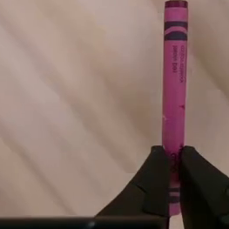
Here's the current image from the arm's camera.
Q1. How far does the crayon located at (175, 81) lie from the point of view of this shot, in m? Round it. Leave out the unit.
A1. 0.09

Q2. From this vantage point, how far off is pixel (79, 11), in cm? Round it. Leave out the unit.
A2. 12

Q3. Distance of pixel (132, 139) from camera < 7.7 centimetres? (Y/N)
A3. N.

